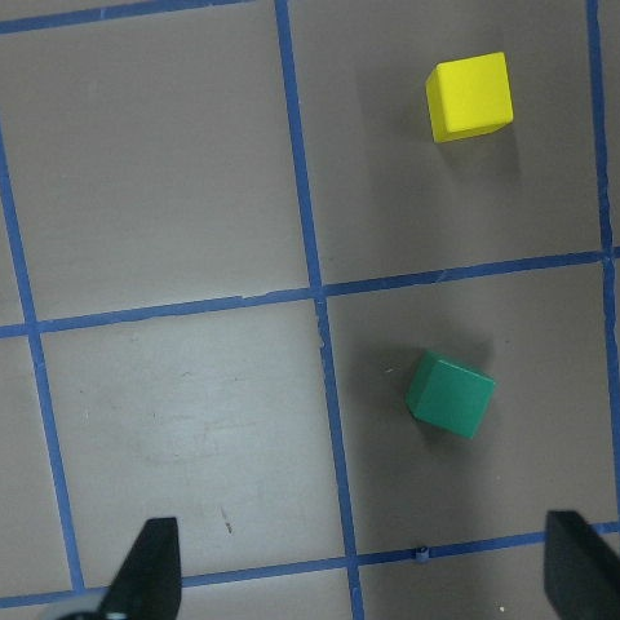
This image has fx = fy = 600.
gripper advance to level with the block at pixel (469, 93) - 29.3 centimeters
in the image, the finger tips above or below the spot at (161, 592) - Above
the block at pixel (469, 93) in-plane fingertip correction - Right 9.9 centimeters; up 18.3 centimeters
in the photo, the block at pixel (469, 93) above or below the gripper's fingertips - Above
